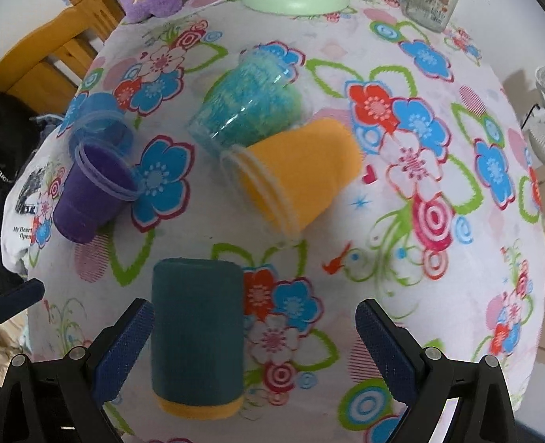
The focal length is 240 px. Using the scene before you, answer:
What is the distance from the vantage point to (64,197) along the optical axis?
5.97 inches

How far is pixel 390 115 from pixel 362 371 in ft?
0.777

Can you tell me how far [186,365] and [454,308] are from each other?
22.4cm

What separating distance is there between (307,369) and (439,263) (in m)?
0.144

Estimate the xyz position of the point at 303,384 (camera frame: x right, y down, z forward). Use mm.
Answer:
(27, 131, 164)

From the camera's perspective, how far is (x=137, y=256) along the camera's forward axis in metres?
0.196

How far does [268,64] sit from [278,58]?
11.4cm

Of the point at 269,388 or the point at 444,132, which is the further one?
the point at 444,132

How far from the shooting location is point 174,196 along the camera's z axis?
0.205m

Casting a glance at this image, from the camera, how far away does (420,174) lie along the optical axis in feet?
0.634

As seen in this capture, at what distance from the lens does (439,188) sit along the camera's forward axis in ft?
0.622

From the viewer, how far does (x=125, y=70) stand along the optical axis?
0.256m

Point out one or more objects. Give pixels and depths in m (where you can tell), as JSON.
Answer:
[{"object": "yellow cup", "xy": [295, 175], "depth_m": 0.133}, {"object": "wooden chair", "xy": [58, 53]}, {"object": "flowered tablecloth", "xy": [394, 238], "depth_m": 0.184}, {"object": "purple cup", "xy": [94, 195], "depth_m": 0.153}]

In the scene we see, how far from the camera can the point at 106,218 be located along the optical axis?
17.9cm

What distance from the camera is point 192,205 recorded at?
202 mm

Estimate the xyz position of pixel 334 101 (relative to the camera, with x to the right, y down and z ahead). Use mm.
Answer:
(62, -118, 215)

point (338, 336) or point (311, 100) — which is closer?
point (338, 336)

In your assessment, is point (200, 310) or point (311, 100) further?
point (311, 100)
